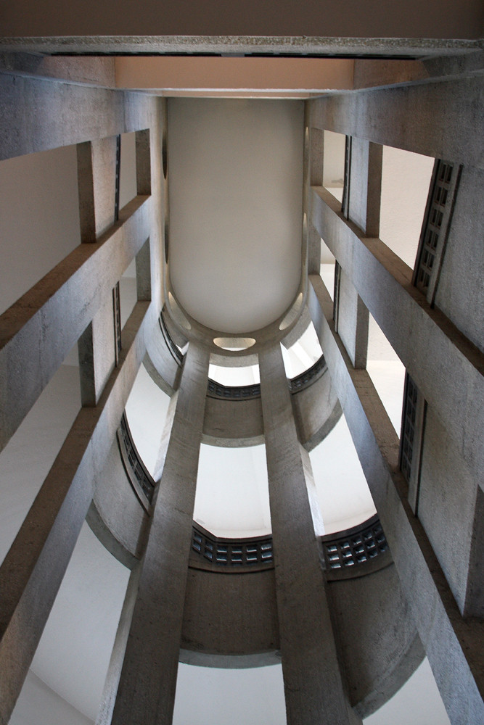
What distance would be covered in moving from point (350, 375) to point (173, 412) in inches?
146

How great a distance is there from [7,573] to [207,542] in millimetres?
4224

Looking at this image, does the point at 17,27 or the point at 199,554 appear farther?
the point at 199,554

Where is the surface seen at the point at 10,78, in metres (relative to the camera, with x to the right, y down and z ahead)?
(-1.29, -1.59, 3.93)

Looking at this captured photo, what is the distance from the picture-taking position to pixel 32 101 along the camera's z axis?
4.29m

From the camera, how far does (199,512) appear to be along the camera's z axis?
1823 centimetres

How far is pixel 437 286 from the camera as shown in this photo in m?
4.70

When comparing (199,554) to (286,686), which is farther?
(199,554)

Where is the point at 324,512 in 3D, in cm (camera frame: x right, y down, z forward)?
(196, 355, 1669)

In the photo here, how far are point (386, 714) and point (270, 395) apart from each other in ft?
16.6

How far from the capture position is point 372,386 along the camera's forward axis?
764cm

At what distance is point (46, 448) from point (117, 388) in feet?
10.8

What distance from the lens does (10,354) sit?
13.3 feet

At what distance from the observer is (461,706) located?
4.24m

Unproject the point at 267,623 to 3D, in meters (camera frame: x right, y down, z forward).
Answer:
(0.26, 2.70, 7.29)

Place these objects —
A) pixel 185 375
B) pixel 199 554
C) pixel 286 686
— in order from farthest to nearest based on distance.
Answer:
1. pixel 185 375
2. pixel 199 554
3. pixel 286 686

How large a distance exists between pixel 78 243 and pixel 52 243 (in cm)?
33

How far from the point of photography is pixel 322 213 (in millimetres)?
10406

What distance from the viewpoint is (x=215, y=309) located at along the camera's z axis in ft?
49.1

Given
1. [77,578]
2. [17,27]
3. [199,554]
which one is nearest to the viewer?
[17,27]

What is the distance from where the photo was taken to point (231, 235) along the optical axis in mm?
14320

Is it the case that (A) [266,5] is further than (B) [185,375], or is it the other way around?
(B) [185,375]

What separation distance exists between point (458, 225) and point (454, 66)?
97 centimetres
